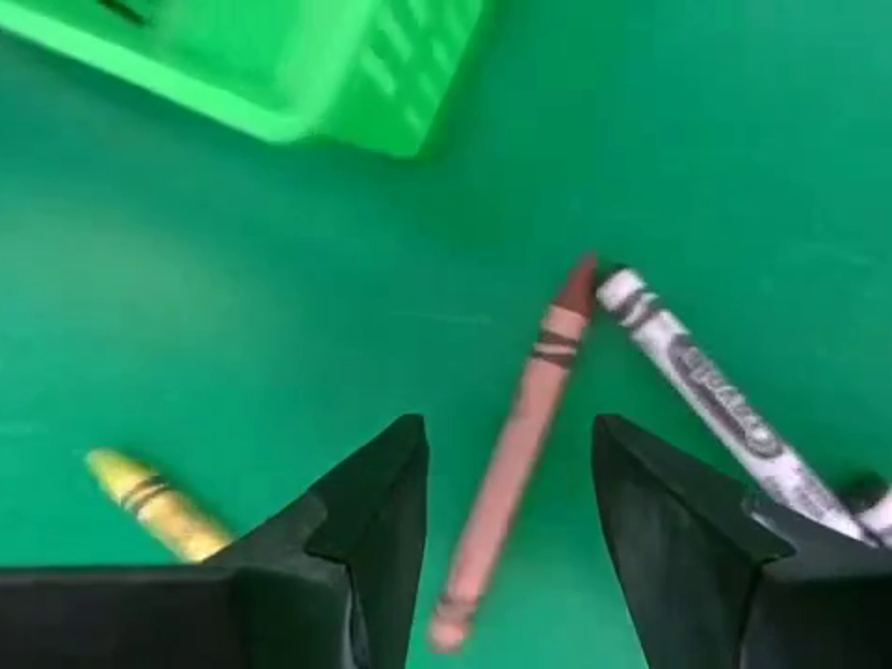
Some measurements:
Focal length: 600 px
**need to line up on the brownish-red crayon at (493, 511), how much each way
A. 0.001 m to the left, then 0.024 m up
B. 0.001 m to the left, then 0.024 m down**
B

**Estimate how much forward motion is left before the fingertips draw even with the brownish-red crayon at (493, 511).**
0.013 m

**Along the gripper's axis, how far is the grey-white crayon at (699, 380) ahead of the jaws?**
0.012 m

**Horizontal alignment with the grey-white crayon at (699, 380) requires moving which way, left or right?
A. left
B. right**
B

